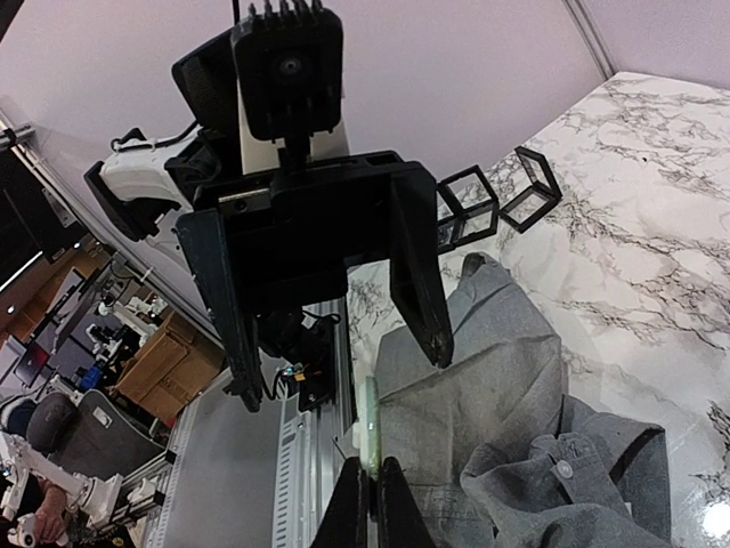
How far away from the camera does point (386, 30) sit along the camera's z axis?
0.573m

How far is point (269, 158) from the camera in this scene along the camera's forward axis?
19.4 cm

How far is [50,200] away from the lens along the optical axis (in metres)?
0.672

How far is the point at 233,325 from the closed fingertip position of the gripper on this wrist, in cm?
6.7

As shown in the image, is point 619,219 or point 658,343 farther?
point 619,219

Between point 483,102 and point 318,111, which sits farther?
point 483,102

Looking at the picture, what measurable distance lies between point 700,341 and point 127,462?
1759mm

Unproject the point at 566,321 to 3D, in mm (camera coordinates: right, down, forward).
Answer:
(199, 48, 353)

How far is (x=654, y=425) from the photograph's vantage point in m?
0.211

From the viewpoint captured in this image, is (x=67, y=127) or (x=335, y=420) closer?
(x=335, y=420)

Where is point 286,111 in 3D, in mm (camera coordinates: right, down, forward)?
(-30, -60, 136)

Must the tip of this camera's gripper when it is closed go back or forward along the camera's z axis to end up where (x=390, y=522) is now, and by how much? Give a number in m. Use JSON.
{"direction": "back", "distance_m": 0.028}

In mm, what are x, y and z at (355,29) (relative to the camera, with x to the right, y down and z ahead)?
(-20, -407, 565)

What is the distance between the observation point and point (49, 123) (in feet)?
1.860

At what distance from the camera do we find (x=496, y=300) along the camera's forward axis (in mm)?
343

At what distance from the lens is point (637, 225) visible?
1.180ft

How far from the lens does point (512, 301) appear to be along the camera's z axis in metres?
0.336

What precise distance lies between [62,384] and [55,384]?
5.9 cm

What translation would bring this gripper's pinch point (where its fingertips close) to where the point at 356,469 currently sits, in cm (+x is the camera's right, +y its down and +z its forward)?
(-0.4, -0.7, -1.0)

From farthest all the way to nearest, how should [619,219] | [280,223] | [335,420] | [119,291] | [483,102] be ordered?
[119,291]
[483,102]
[335,420]
[619,219]
[280,223]

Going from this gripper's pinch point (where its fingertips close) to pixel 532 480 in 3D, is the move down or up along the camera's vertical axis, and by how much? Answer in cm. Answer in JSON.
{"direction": "down", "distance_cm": 6.8}

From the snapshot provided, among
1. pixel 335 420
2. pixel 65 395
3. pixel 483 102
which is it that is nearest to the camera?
pixel 335 420

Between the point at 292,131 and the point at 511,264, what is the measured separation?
388 millimetres

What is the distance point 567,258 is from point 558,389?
195 millimetres

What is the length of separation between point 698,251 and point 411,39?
54.4 centimetres

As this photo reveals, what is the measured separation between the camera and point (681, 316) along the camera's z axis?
261 mm

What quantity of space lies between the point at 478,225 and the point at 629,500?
433 millimetres
